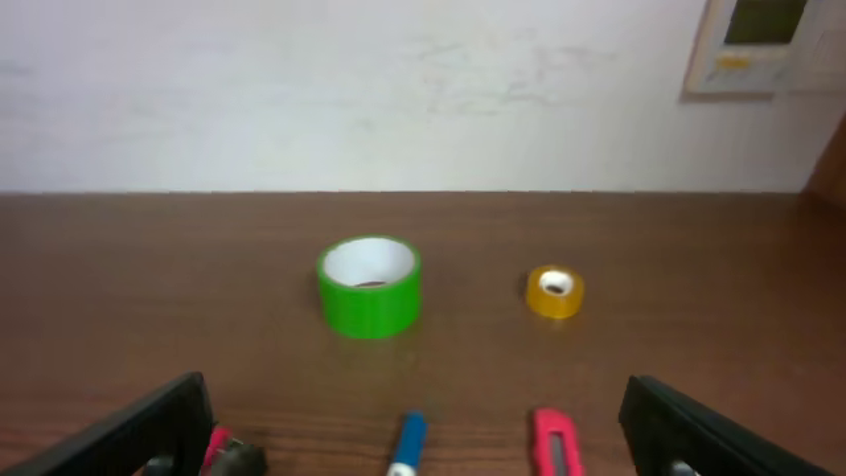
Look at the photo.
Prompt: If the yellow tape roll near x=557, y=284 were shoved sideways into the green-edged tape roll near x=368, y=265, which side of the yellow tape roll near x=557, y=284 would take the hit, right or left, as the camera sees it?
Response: left

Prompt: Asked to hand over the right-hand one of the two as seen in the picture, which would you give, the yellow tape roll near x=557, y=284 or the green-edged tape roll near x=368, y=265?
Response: the yellow tape roll

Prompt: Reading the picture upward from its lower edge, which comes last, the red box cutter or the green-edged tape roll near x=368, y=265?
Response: the green-edged tape roll

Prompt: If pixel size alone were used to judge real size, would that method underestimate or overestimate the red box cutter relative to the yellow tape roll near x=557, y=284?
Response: overestimate

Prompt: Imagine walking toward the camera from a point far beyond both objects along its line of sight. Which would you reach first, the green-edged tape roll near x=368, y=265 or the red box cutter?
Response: the green-edged tape roll

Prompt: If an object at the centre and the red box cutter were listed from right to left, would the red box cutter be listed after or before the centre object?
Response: before

